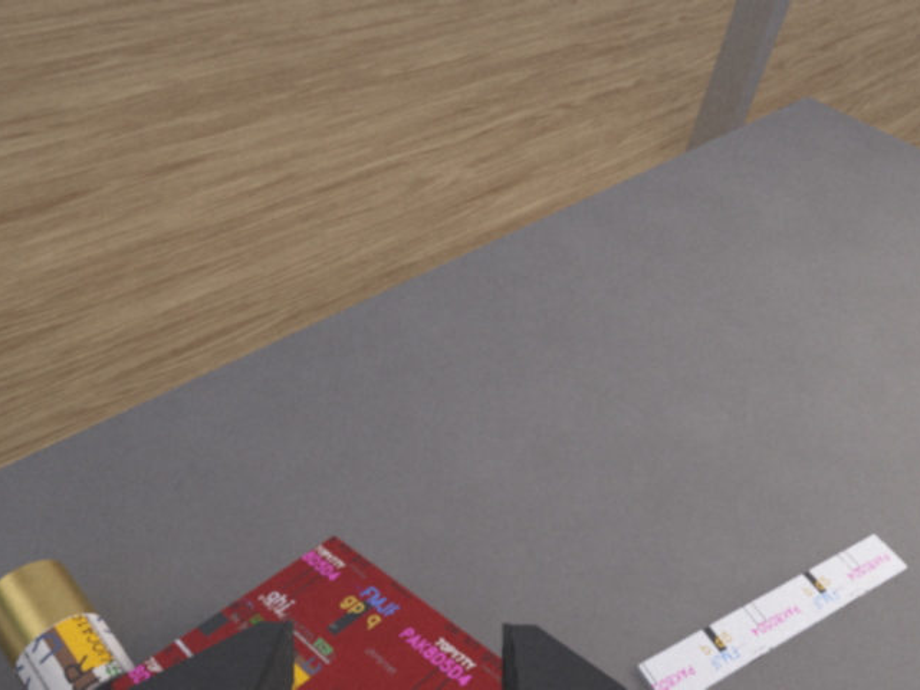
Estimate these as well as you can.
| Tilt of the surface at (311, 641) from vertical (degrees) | 72 |
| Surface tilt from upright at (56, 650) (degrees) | 80 |
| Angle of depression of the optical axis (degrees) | 42 |
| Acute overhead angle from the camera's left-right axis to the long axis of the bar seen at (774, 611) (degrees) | 29 |
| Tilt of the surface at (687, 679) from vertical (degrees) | 90 |
